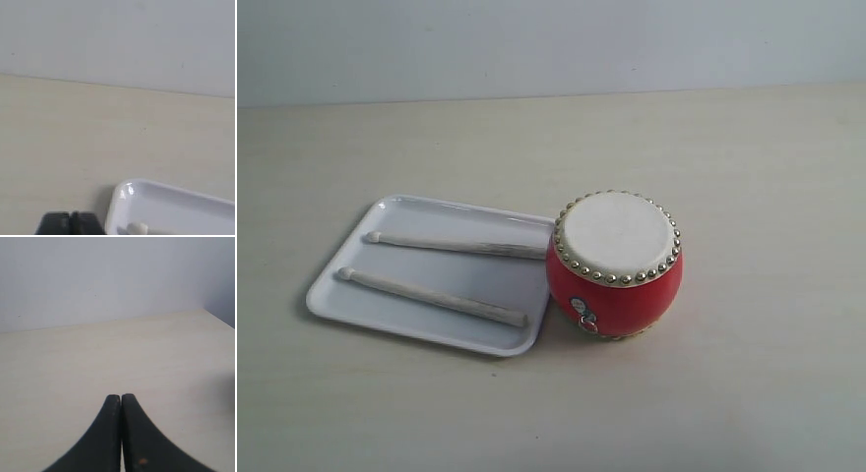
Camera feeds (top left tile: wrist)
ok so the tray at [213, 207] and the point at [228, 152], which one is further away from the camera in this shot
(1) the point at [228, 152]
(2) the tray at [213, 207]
1
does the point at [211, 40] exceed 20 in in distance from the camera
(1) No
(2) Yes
2
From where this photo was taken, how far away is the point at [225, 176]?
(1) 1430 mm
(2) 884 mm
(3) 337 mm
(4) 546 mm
4
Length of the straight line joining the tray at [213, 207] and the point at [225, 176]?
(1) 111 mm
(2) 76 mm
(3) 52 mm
2
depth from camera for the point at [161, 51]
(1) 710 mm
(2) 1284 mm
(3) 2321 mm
1
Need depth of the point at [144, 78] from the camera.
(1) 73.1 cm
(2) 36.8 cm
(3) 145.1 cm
1
